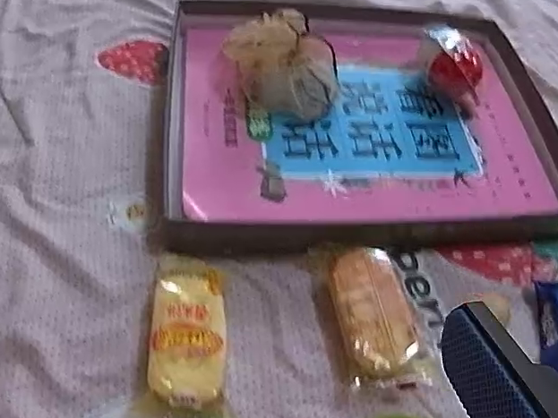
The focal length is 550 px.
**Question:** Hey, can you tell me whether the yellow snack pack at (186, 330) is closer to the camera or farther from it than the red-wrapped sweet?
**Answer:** closer

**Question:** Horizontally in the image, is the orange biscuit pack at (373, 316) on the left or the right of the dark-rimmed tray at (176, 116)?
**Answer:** right

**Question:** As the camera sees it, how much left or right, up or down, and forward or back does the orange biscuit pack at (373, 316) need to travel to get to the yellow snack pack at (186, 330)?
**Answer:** left 10.1 centimeters, down 0.2 centimeters, back 1.0 centimeters

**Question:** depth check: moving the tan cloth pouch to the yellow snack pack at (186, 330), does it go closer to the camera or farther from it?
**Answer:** closer

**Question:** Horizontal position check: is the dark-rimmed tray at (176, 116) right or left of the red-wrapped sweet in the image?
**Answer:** left

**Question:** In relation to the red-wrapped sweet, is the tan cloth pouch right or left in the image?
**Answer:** left

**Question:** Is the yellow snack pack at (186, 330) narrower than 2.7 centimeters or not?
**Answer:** no

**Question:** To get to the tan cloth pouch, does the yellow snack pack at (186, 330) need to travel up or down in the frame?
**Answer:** up

